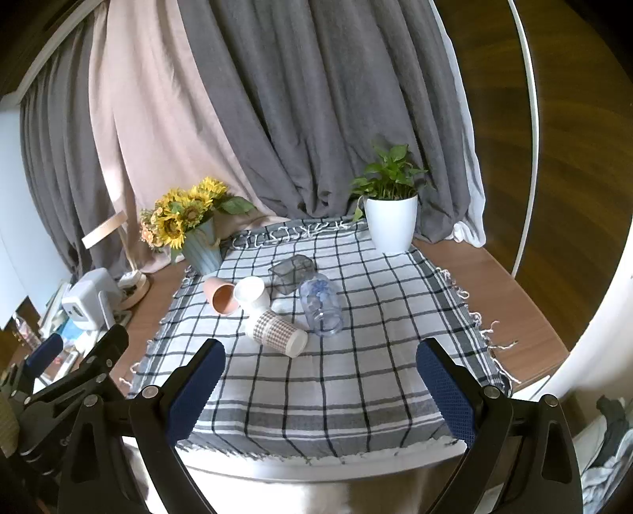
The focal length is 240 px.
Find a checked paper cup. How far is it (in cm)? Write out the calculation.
Position in the image: (269, 329)
Endpoints: (249, 316), (302, 350)
Size in pixels = sqrt((302 - 249)^2 + (350 - 316)^2) = 63 px
Actual size: about 10.7 cm
Distance = focal length * actual size / size in pixels = 240 * 10.7 / 63 = 40.8 cm
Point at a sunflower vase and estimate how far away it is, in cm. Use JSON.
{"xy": [201, 247], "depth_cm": 62.8}
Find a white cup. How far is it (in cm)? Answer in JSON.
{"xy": [249, 291], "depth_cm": 47.6}
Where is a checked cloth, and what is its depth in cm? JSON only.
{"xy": [355, 393], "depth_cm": 32.6}
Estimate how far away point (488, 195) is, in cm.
49.8
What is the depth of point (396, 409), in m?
0.290
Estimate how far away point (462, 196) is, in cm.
53.6
